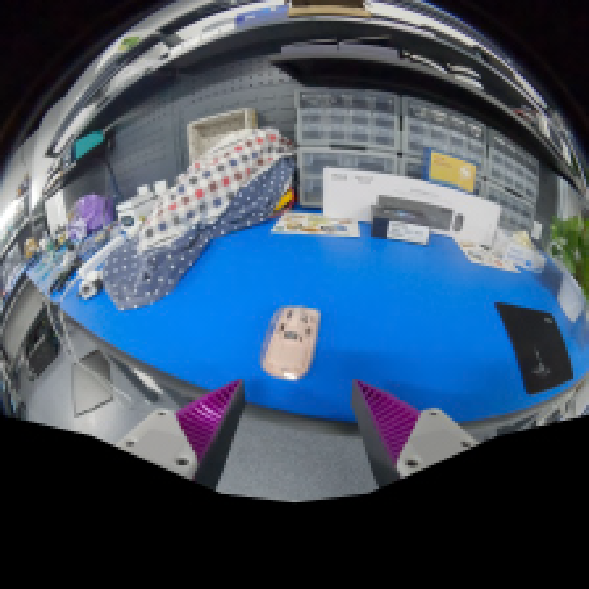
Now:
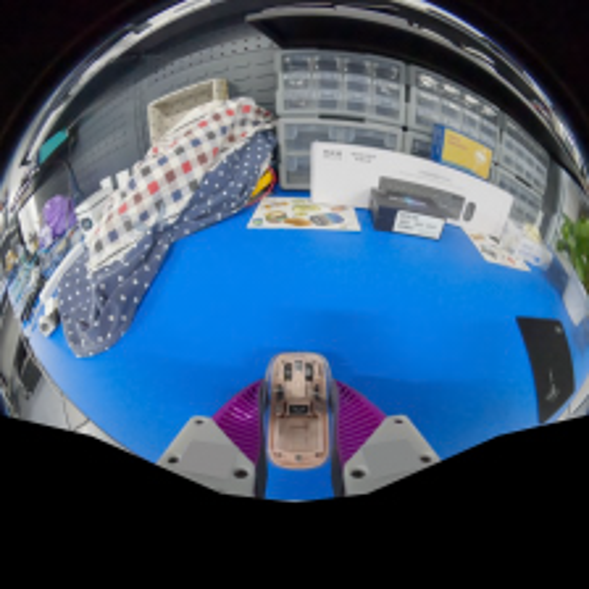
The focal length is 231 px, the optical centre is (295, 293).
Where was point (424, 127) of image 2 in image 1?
[416, 151]
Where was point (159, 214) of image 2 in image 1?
[202, 214]
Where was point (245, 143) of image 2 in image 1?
[272, 166]
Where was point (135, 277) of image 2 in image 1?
[182, 256]
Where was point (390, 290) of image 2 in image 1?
[376, 274]
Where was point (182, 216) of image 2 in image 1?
[220, 219]
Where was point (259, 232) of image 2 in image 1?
[280, 237]
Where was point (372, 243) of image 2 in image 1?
[367, 245]
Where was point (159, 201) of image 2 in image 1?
[202, 204]
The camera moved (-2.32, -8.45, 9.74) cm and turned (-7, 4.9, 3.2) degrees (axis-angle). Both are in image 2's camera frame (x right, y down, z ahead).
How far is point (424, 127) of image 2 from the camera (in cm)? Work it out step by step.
Same point in image 1: (416, 151)
Lens distortion: too large to triangulate
Depth by eye ≈ 34.8 cm
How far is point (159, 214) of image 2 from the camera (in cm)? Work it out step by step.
Same point in image 1: (202, 214)
Lens distortion: too large to triangulate
Depth by eye ≈ 34.7 cm
